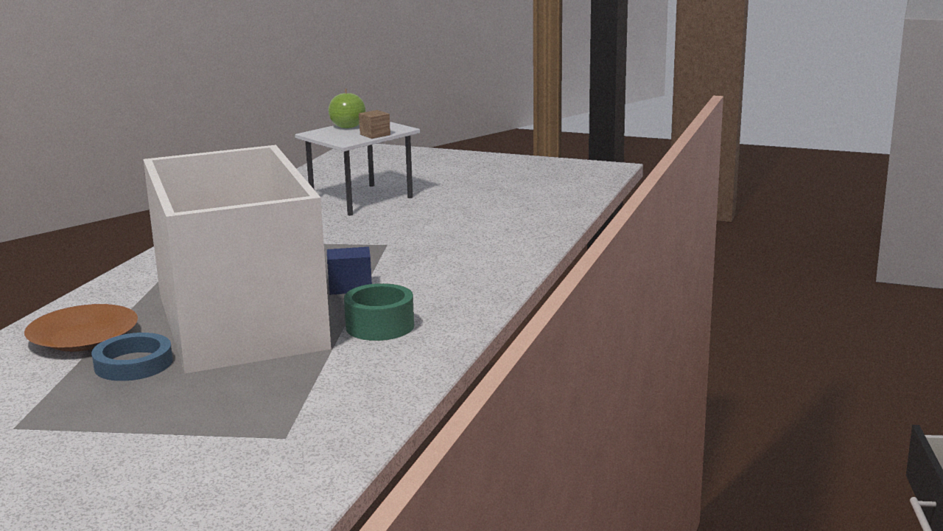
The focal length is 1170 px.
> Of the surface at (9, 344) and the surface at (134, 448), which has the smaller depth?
The surface at (134, 448)
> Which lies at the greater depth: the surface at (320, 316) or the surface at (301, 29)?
The surface at (301, 29)
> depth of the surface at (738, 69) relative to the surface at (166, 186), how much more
About 9.1 ft
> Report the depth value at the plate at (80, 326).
About 5.6 ft
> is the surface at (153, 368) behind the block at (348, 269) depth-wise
No
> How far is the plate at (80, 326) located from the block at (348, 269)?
About 1.3 ft
